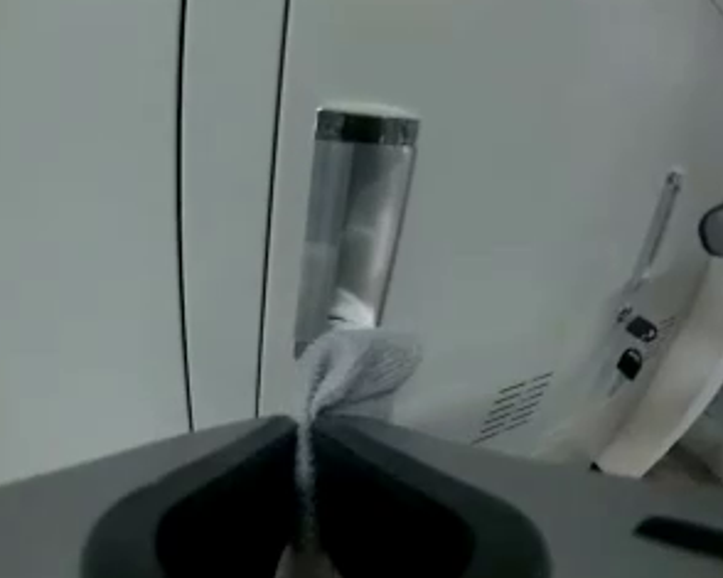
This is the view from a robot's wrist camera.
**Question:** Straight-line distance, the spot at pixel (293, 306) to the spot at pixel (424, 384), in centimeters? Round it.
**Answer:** 10 cm.

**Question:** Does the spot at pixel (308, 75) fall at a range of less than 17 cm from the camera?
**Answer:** Yes.

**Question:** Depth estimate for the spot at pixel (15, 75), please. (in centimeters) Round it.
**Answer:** 6 cm.

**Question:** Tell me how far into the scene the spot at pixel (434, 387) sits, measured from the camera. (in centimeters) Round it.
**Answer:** 22 cm.

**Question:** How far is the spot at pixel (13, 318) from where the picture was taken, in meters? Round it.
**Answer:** 0.09 m.

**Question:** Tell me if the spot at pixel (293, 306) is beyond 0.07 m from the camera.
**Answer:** Yes.

